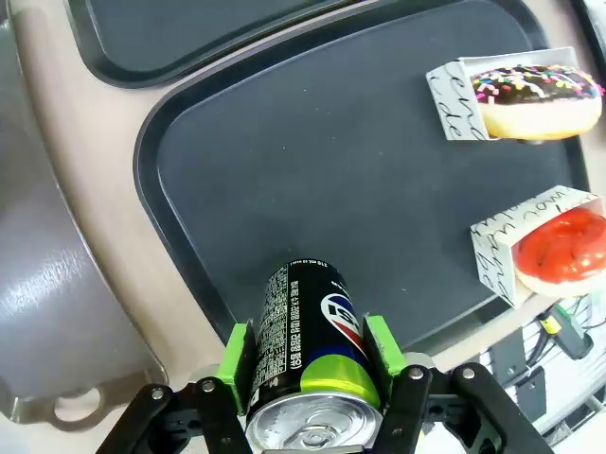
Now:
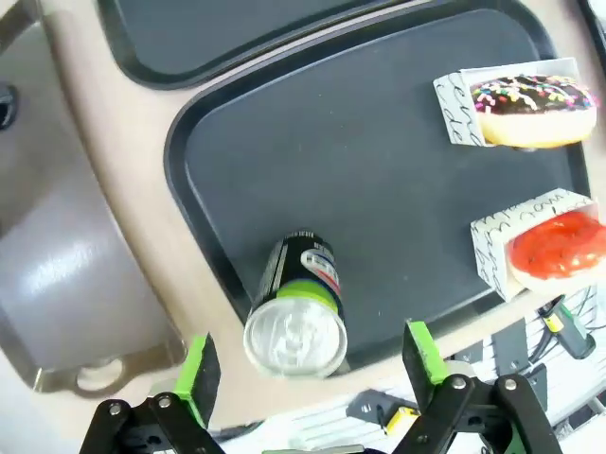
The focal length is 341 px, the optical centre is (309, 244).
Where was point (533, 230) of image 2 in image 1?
[539, 230]
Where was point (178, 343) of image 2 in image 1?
[158, 371]
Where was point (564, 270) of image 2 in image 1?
[576, 272]
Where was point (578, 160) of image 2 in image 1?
[576, 155]
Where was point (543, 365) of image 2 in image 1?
[540, 368]
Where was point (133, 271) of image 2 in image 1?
[105, 292]
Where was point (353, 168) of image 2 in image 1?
[344, 170]
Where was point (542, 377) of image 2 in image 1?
[540, 380]
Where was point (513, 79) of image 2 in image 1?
[511, 70]
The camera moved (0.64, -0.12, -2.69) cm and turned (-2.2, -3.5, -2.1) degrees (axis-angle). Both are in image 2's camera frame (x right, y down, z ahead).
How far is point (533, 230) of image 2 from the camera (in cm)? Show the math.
Match in image 1: (539, 230)
Lens distortion: too large to triangulate
Depth by eye ≈ 22.4 cm
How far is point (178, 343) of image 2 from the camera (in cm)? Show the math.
Match in image 1: (158, 371)
Lens distortion: too large to triangulate
Depth by eye ≈ 29.5 cm
